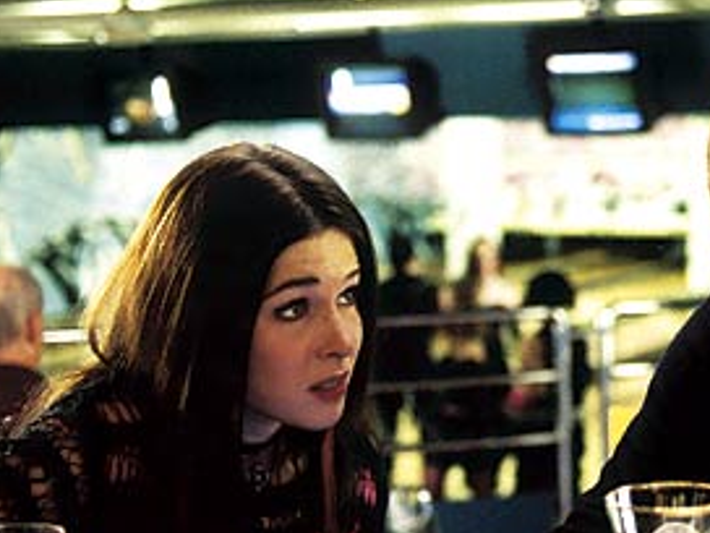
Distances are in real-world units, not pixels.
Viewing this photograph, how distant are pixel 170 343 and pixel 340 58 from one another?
7148 millimetres

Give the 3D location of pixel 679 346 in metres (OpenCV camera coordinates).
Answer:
(0.41, 0.10, 2.08)

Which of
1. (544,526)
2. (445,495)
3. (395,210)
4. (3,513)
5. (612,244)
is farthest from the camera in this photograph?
(612,244)

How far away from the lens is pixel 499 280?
31.4 feet

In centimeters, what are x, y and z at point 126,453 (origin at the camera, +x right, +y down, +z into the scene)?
(-29, 24, 213)

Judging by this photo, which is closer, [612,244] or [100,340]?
[100,340]

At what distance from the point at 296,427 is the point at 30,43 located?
9.79 meters

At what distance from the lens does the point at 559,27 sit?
7.85m

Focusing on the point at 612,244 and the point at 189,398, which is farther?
the point at 612,244

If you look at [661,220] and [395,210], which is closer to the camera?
[395,210]

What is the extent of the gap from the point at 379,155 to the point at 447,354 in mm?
5609

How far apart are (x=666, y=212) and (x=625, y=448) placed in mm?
13186

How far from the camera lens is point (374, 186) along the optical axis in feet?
41.4

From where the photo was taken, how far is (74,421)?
2117 mm

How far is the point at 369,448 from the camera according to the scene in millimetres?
2376

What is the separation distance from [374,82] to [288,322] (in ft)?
23.6

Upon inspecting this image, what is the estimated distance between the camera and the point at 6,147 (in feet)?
42.5

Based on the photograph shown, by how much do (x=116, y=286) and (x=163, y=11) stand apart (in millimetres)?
6582

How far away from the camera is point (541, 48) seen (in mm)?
7953

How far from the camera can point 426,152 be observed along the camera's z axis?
47.4ft

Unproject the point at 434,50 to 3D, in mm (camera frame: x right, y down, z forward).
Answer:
(485, -1306, 10110)

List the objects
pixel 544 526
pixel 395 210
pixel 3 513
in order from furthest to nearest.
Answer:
pixel 395 210 → pixel 544 526 → pixel 3 513

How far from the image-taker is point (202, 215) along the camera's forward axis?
7.09ft
